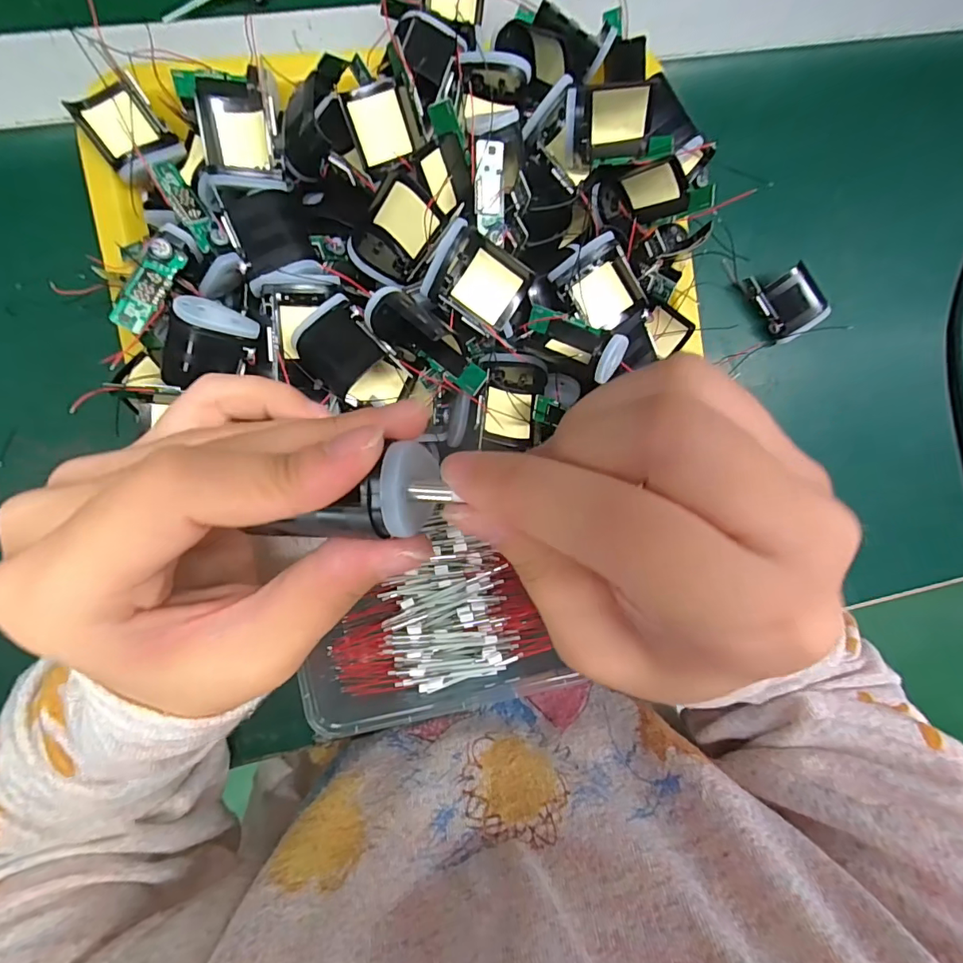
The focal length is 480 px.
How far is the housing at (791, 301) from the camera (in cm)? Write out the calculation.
Endpoints: (750, 277), (786, 341)
Actual size ≈ 5.0 cm
Size in the image = √((786 - 750)² + (341 - 277)²) = 73 px
Distance = focal length · actual size / size in the image = 480 · 5.0 / 73 = 32.9 cm
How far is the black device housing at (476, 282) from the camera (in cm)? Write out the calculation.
Endpoints: (434, 252), (520, 303)
Actual size ≈ 4.7 cm
Size in the image = √((520 - 434)² + (303 - 252)²) = 100 px
Distance = focal length · actual size / size in the image = 480 · 4.7 / 100 = 22.6 cm
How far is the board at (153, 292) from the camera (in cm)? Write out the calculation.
Endpoints: (170, 240), (119, 329)
Actual size ≈ 4.6 cm
Size in the image = √((170 - 119)² + (329 - 240)²) = 103 px
Distance = focal length · actual size / size in the image = 480 · 4.6 / 103 = 21.4 cm
